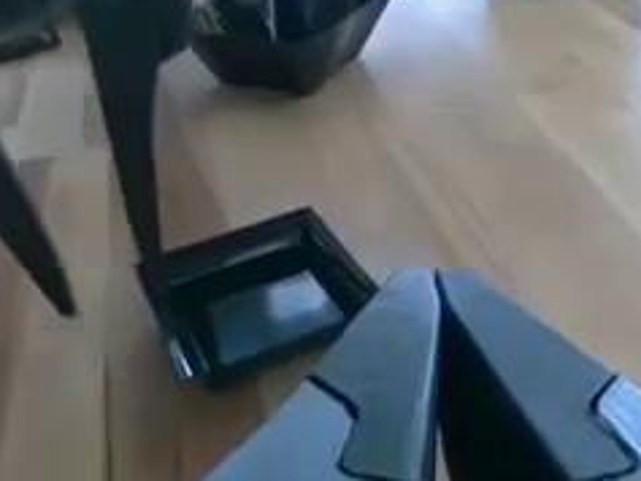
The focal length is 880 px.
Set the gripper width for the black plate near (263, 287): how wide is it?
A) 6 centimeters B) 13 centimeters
A
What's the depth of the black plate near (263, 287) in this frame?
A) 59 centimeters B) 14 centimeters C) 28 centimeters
C
